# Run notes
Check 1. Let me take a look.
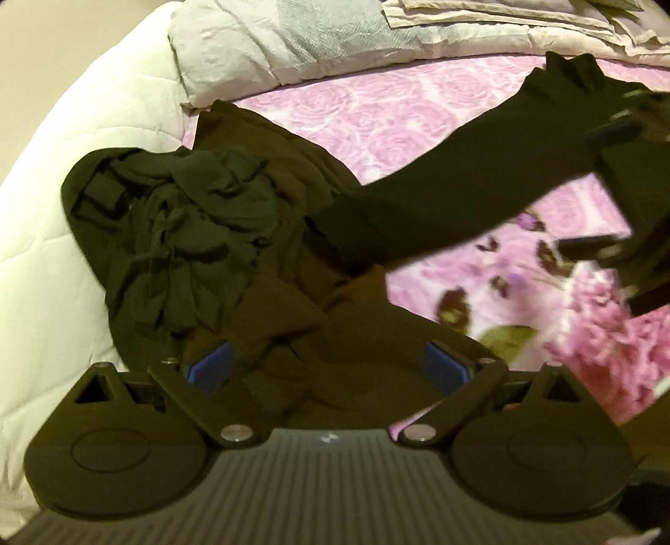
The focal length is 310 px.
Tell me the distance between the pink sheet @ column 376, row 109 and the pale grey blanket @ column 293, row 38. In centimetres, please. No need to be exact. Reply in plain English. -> It's about 26 centimeters.
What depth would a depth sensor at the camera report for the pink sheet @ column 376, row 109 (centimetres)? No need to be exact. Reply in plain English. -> 48 centimeters, roughly.
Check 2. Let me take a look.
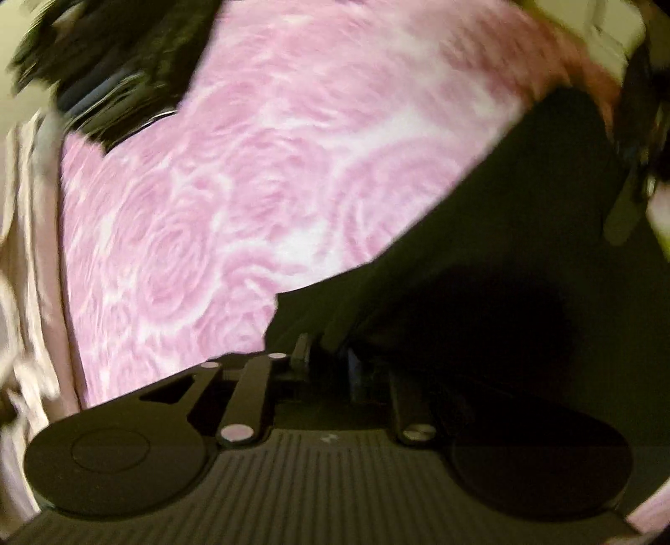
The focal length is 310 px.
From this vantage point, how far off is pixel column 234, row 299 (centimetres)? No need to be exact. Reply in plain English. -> Pixel column 234, row 299 sits about 24 centimeters away.
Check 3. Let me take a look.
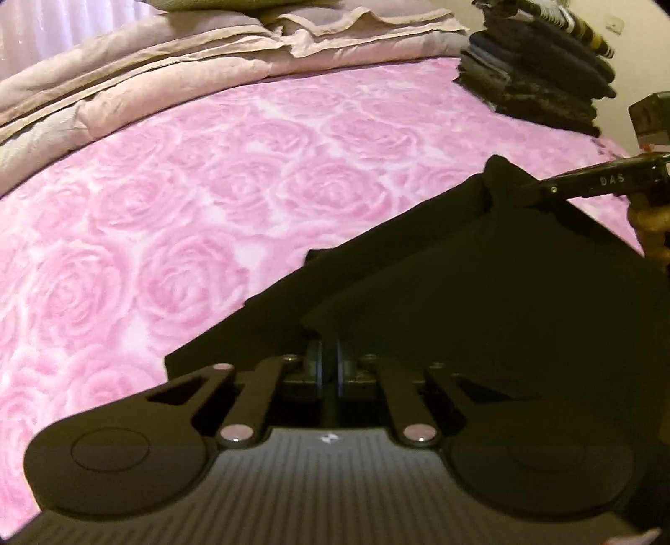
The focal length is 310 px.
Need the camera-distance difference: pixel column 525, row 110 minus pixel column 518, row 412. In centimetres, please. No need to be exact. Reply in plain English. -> 46 centimeters behind.
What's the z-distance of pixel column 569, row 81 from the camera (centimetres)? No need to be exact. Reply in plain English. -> Approximately 48 centimeters.
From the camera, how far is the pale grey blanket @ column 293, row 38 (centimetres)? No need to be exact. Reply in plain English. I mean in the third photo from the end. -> 50 centimeters.
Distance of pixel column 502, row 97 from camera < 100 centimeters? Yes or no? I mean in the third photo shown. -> Yes
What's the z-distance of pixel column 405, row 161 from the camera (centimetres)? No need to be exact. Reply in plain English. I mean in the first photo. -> I'd say 41 centimeters.
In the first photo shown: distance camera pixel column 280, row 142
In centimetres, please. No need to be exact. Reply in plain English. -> That's 44 centimeters.
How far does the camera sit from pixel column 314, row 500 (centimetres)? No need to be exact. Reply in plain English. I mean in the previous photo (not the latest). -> About 5 centimeters.
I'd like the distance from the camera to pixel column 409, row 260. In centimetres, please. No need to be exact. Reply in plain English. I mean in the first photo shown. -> I'd estimate 34 centimeters.
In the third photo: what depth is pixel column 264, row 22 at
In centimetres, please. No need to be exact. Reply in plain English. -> Estimated at 51 centimeters.
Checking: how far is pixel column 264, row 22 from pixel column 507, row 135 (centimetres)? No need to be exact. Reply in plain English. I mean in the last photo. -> The distance is about 55 centimeters.
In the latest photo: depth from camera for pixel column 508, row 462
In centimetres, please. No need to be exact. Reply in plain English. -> 5 centimeters from the camera.
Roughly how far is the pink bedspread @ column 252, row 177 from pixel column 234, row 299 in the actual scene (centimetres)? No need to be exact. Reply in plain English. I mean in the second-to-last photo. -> About 11 centimeters.
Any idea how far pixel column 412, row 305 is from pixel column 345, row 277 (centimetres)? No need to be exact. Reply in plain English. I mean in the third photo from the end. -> About 7 centimeters apart.
